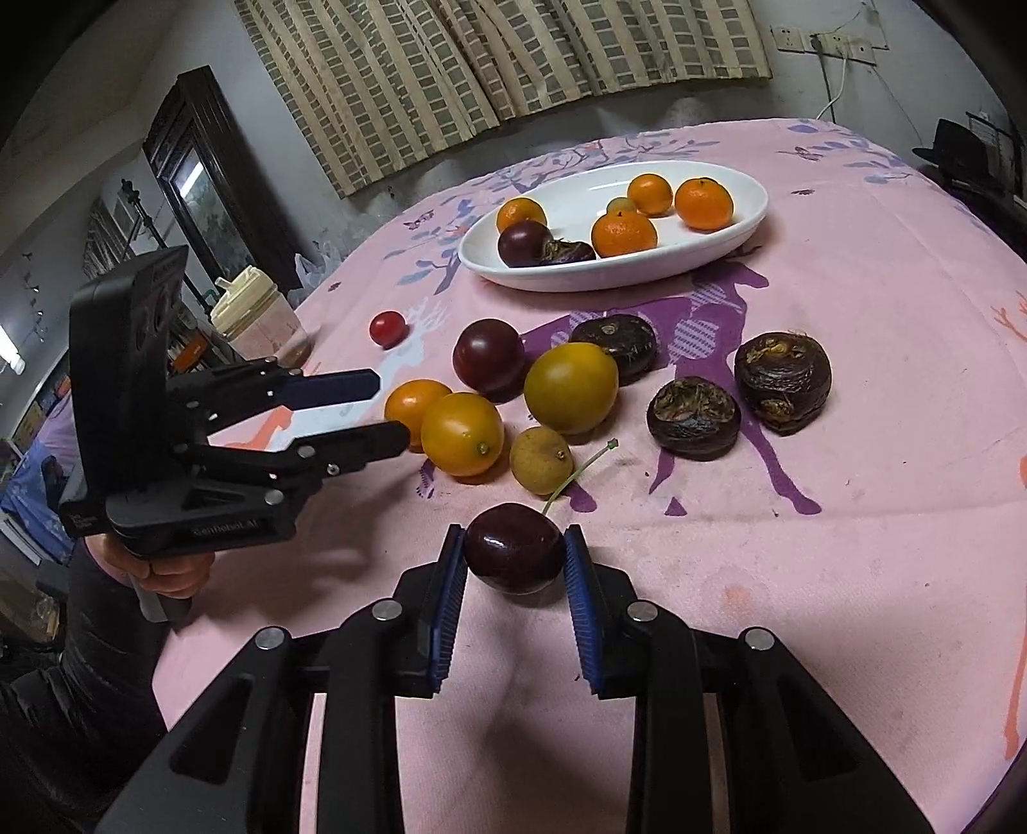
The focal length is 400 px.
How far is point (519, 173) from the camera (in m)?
0.58
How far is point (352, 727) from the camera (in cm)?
4.4
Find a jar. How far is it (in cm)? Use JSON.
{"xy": [255, 317], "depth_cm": 32.5}
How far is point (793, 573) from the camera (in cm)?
9.7
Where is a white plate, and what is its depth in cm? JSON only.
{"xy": [572, 201], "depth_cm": 35.5}
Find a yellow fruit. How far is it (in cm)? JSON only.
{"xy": [572, 383], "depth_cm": 15.3}
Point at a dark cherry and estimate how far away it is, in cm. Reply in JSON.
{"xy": [511, 545], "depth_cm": 11.0}
